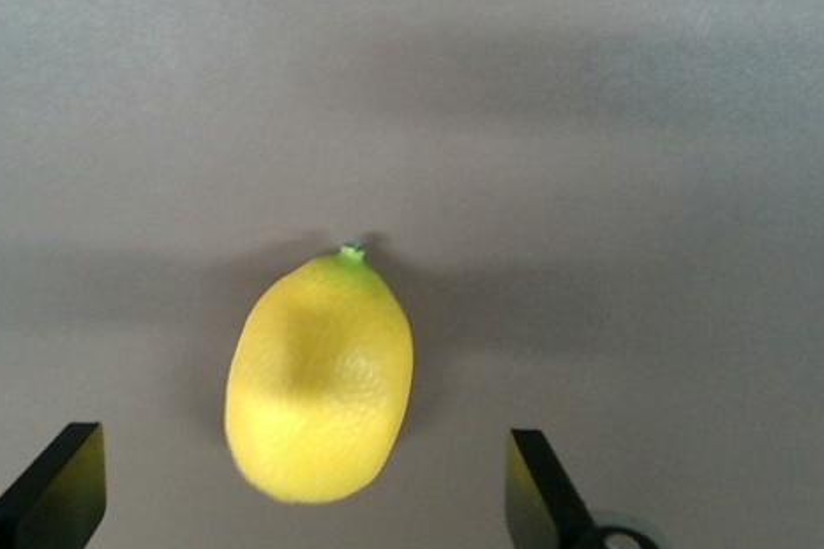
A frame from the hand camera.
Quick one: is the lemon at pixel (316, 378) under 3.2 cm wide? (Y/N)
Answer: N.
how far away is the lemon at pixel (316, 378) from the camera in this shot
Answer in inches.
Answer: 8.4
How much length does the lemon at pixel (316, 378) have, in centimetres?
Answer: 8.7
